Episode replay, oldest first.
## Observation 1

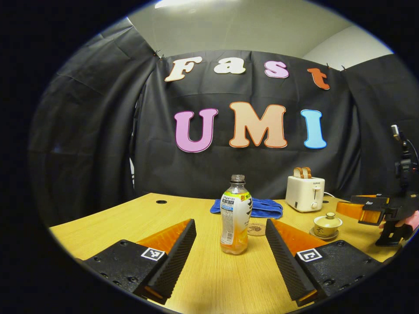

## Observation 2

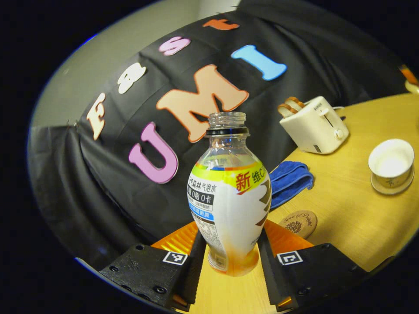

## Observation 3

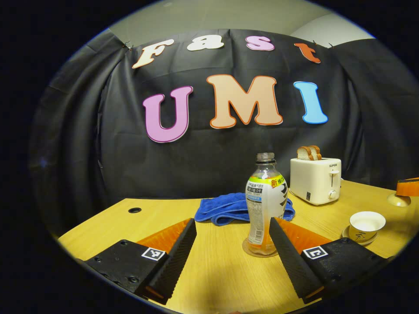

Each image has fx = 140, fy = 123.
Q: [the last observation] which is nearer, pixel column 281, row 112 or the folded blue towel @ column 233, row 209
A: The folded blue towel @ column 233, row 209
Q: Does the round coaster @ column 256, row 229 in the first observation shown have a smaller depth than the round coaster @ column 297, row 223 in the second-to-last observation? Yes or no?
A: No
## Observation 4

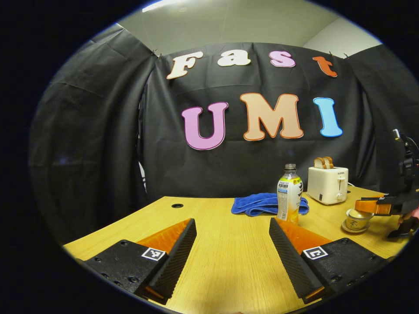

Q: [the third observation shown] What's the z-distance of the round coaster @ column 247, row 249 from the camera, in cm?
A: 18.4 cm
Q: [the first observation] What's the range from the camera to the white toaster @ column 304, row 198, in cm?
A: 41.3 cm
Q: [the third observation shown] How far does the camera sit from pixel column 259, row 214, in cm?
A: 15.9 cm
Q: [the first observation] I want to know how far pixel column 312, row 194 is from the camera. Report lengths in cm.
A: 40.0 cm
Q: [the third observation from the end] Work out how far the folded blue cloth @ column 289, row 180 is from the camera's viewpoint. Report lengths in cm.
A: 29.3 cm
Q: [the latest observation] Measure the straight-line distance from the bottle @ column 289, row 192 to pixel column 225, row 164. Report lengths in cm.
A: 47.5 cm
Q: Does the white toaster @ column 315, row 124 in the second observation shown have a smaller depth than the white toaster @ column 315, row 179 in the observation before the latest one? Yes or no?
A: Yes
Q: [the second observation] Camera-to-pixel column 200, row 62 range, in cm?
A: 53.8 cm
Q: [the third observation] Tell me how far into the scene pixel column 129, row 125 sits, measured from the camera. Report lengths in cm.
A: 60.1 cm
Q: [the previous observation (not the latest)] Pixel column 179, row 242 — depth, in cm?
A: 8.9 cm
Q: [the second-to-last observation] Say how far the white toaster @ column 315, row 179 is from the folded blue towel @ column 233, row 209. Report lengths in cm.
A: 25.1 cm
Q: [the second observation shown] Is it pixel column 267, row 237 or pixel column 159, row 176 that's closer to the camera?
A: Pixel column 267, row 237
